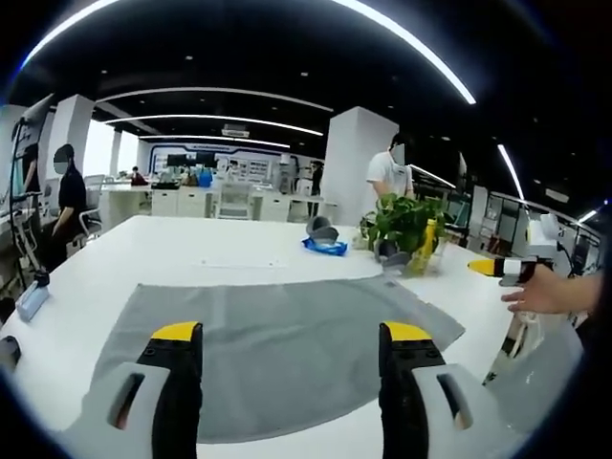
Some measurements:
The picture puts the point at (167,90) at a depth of 2.7 m.
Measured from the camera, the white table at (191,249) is 0.6 m away.
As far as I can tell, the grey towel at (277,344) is 0.3 m from the camera.
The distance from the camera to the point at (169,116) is 4.0 m.
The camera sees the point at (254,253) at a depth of 0.7 m.
